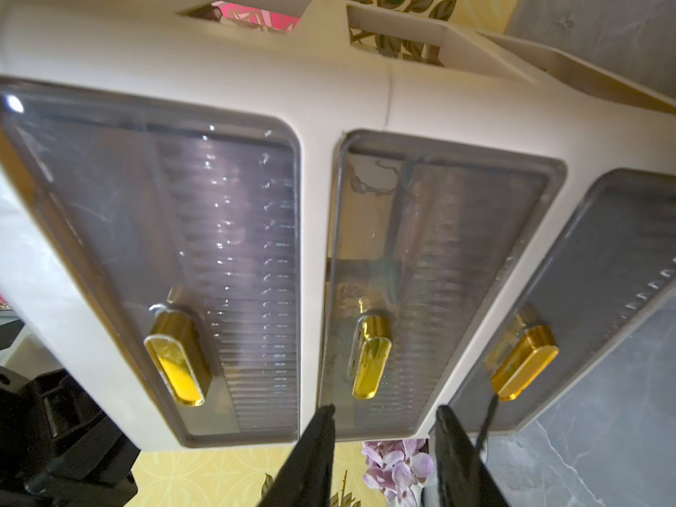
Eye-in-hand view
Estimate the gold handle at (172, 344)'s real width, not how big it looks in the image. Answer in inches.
Approximately 0.6 inches.
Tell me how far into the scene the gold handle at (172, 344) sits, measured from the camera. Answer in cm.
Estimated at 10.1 centimeters.
